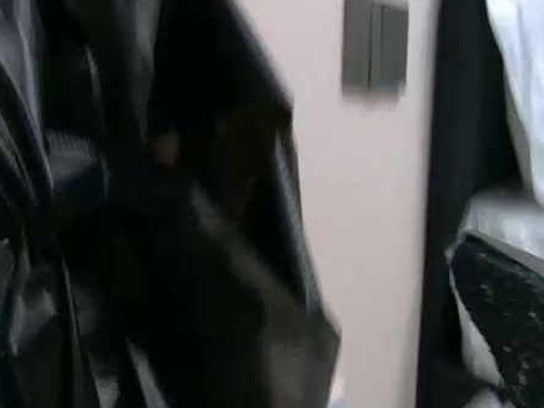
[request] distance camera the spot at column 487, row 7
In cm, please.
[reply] approximately 92.0 centimetres
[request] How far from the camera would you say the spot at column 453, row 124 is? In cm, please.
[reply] approximately 92.6 centimetres
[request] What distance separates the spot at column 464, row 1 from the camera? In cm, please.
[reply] approximately 92.5 centimetres
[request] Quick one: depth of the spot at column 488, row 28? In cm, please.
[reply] approximately 92.3 centimetres
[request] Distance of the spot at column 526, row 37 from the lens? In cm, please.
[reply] approximately 94.1 centimetres
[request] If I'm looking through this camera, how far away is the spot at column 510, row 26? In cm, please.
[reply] approximately 93.0 centimetres
